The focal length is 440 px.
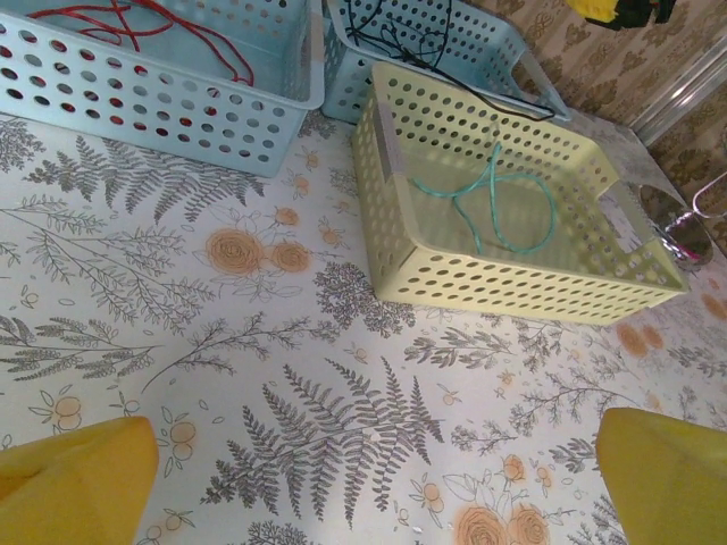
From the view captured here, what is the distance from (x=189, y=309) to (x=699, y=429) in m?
0.26

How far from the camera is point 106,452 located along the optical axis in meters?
0.08

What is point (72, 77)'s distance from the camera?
0.918ft

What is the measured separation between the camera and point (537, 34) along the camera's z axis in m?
0.67

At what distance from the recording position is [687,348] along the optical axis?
49.5cm

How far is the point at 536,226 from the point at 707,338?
25.4 centimetres

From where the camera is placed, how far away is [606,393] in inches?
15.64

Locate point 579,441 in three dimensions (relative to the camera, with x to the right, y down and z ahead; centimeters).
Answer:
(17.1, 13.5, 35.3)

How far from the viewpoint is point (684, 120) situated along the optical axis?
82.0 centimetres

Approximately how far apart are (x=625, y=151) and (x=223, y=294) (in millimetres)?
749

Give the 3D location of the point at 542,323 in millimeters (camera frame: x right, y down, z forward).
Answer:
(164, 47, 414)

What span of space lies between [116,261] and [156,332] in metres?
0.06

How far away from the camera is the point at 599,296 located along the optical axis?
37.9 centimetres

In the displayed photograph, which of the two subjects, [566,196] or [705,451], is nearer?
[705,451]

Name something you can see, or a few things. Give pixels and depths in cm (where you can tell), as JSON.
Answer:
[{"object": "green cable", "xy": [492, 198]}, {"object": "yellow basket", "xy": [511, 290], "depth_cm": 35.0}]

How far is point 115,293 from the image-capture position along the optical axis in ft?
0.87

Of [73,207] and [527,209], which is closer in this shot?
[73,207]
